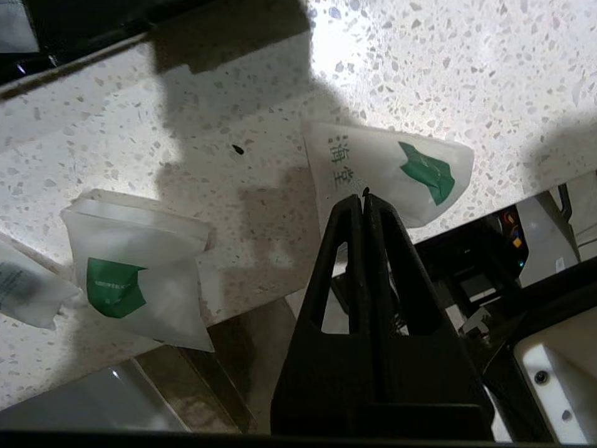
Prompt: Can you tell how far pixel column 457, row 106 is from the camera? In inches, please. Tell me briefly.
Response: Approximately 7.7 inches.

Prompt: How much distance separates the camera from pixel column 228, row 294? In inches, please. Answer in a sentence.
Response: Pixel column 228, row 294 sits about 9.2 inches away.

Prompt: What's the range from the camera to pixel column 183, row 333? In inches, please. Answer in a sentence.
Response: The depth is 8.4 inches.

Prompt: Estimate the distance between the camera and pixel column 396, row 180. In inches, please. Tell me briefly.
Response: About 6.6 inches from the camera.

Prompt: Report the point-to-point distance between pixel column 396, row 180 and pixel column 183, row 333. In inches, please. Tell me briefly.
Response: Around 5.2 inches, point to point.

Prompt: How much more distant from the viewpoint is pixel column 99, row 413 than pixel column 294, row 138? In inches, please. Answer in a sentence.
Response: Pixel column 99, row 413 is farther by 14.5 inches.

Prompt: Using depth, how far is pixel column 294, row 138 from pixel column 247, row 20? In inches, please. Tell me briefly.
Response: 2.2 inches

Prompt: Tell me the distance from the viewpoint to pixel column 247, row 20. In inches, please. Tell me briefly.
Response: Maybe 7.1 inches.

